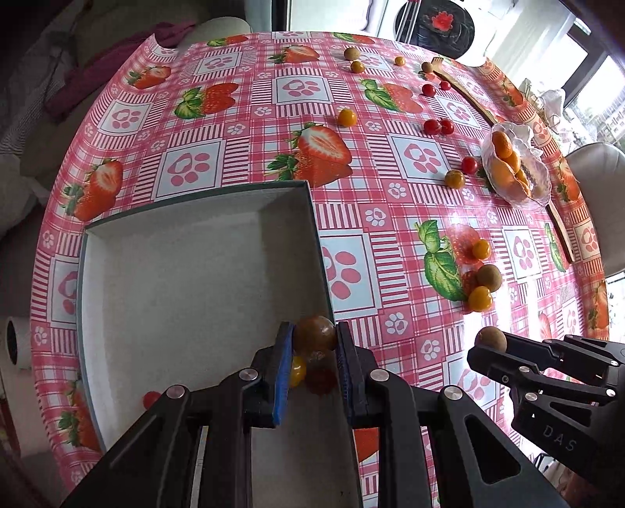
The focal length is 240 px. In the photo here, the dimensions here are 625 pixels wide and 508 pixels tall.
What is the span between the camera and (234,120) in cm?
22.8

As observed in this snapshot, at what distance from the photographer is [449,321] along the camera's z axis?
190 millimetres

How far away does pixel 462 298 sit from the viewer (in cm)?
19.6

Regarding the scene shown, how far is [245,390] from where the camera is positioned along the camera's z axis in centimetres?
7.1

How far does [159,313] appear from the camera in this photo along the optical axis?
0.17 m

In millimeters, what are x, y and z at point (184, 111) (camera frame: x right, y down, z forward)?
(-167, -199, 230)

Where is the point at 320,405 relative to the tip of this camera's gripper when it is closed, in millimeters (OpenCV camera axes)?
(4, 69, 28)

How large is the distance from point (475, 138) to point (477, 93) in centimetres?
20.3

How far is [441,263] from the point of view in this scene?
204 millimetres

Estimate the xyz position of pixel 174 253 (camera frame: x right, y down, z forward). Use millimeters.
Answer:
(-118, -11, 179)

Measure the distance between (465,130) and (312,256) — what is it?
1.045 ft

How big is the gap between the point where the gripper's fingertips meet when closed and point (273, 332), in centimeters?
5.2

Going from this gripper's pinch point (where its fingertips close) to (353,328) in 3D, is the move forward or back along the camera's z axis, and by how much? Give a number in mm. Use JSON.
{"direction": "forward", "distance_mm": 51}

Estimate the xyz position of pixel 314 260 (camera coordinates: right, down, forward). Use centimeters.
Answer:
(0.0, -0.5, 17.5)

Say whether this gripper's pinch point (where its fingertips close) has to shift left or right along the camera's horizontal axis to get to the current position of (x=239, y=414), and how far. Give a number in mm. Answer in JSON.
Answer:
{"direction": "left", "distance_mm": 22}

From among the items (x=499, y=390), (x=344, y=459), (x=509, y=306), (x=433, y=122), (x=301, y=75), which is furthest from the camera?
(x=301, y=75)

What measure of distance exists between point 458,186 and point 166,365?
12.86 inches

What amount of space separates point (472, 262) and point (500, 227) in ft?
0.26

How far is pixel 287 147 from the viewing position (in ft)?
0.73

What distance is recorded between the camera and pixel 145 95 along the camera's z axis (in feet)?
0.76

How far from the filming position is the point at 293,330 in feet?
0.38

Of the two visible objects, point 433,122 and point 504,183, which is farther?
point 433,122

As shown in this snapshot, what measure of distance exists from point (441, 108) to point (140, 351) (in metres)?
0.48

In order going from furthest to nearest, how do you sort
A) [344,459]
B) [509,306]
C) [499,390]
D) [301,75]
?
1. [301,75]
2. [509,306]
3. [499,390]
4. [344,459]

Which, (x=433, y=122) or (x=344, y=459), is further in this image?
(x=433, y=122)

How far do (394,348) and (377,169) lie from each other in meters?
0.17
